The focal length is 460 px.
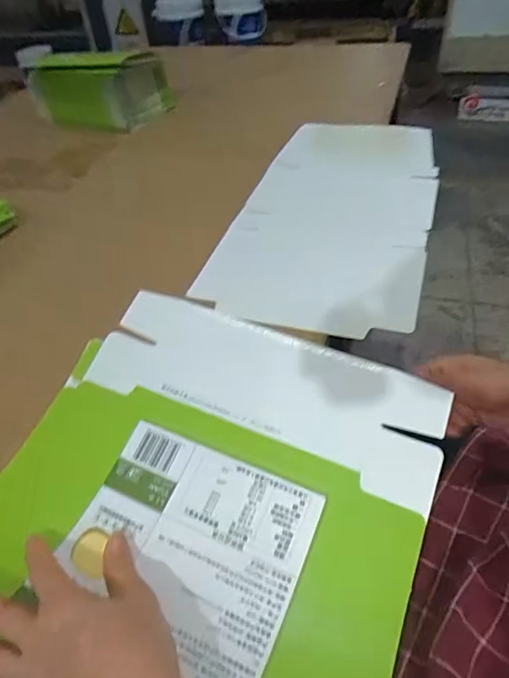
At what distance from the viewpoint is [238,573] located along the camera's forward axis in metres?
0.305

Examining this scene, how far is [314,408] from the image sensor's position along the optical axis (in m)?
0.359

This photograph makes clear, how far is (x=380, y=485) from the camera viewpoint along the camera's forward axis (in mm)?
329

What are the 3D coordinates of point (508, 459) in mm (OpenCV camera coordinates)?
(249, 118, 449)

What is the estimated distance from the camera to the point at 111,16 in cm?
235.6

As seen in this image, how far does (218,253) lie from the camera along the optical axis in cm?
70.1

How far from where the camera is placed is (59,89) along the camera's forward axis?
102.6cm

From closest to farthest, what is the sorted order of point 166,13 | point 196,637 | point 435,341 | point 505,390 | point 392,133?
point 196,637 → point 505,390 → point 392,133 → point 435,341 → point 166,13

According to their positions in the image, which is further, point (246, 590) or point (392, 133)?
point (392, 133)

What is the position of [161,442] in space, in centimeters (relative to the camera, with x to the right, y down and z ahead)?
(-7.4, 8.1, 36.1)

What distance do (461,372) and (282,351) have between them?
162mm

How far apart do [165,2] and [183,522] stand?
9.179 ft

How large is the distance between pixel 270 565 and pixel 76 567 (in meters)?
0.131

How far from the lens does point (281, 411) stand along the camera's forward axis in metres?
0.362

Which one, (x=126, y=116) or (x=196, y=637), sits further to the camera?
(x=126, y=116)

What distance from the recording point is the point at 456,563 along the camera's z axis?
41.2cm

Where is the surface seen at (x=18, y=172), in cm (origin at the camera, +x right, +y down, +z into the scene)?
(-46.7, -33.0, 90.5)

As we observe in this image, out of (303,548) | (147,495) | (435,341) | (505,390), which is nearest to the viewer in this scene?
(303,548)

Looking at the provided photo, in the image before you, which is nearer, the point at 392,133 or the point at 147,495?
the point at 147,495

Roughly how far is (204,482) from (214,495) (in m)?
0.013

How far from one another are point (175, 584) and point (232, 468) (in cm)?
8.5

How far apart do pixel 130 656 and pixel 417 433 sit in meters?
0.233

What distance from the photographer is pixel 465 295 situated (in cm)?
161.5
